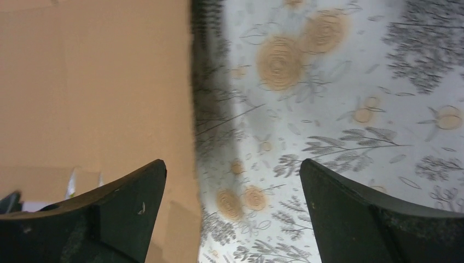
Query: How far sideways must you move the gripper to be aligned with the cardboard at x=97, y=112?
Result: About 19.4 cm to the left, I think.
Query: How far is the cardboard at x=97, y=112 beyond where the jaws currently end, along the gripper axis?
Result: The cardboard at x=97, y=112 is 15.6 cm ahead.
